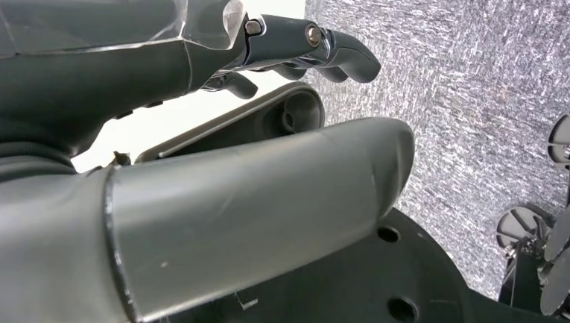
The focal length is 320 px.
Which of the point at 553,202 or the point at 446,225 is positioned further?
the point at 446,225

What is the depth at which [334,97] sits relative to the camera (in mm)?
837

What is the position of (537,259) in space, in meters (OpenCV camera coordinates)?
(0.323, 0.126, 0.405)

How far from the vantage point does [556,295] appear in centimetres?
20.0

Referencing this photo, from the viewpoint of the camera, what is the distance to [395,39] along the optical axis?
62.0 cm

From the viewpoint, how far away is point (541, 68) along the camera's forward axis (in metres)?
0.411

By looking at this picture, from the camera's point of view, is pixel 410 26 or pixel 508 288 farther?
pixel 410 26

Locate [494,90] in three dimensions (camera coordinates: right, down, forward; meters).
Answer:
(0.311, -0.105, 0.471)

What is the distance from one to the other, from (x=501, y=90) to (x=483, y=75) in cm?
3.7

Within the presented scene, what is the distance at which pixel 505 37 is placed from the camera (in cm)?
44.2

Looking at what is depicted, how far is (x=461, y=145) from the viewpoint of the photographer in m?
0.537

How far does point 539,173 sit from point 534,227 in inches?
2.98

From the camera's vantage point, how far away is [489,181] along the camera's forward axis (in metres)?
0.505

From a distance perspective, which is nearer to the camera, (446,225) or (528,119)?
(528,119)

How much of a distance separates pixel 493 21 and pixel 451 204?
12.03 inches

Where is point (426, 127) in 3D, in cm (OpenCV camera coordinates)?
(26.3, -6.2, 59.4)

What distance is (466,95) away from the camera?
0.512 meters

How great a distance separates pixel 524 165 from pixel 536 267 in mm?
141

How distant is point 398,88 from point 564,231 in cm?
44.8

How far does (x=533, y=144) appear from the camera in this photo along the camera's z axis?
436 millimetres

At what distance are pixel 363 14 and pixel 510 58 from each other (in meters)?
0.327
